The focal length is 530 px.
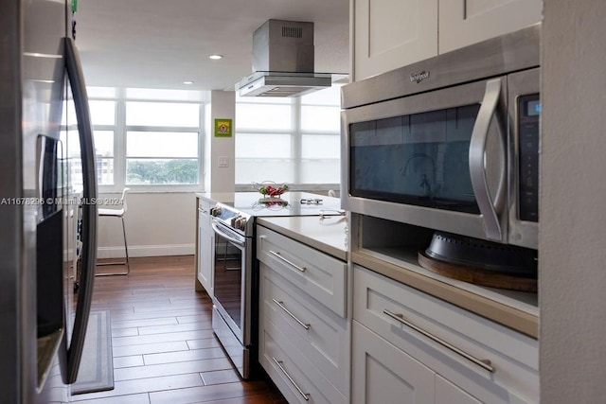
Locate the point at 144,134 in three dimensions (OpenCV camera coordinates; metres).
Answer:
(-1.95, -0.83, 6.47)

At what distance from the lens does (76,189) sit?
44.1 inches

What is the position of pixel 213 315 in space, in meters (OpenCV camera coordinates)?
(-0.60, 0.76, 3.52)

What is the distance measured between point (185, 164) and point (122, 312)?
2961mm

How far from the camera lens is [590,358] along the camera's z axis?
53cm

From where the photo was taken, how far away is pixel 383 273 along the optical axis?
4.78 ft

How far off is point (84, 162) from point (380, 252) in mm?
940

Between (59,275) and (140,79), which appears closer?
(59,275)

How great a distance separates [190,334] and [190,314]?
0.47m

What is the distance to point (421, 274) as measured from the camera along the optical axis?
1301mm

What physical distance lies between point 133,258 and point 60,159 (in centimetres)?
565

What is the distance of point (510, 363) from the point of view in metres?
1.00

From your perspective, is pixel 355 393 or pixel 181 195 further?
pixel 181 195

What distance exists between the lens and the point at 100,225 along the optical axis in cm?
625

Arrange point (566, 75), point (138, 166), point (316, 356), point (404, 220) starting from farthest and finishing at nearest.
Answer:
point (138, 166)
point (316, 356)
point (404, 220)
point (566, 75)

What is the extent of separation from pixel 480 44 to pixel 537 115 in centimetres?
22

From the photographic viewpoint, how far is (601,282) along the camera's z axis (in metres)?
0.52

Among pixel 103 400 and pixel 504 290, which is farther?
pixel 103 400

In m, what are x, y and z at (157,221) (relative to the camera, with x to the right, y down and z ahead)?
(-1.78, 0.24, 6.44)

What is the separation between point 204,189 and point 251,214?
153 inches

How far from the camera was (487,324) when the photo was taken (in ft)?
3.48

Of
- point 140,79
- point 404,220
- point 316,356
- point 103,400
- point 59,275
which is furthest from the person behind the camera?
point 140,79
